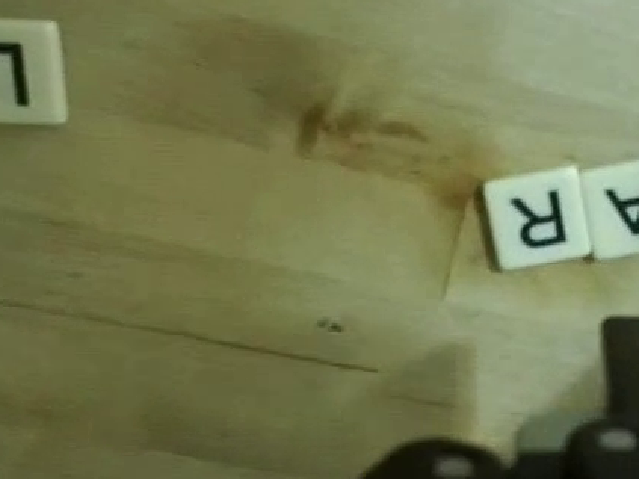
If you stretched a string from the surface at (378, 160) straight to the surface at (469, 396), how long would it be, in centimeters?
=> Roughly 5.4cm
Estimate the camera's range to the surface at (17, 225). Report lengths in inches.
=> Roughly 9.1in
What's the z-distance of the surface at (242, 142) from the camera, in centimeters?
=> Roughly 22.0cm
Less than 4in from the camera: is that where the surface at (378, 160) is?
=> No
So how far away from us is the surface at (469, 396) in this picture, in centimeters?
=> Roughly 23.2cm
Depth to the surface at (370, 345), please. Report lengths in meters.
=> Roughly 0.231m
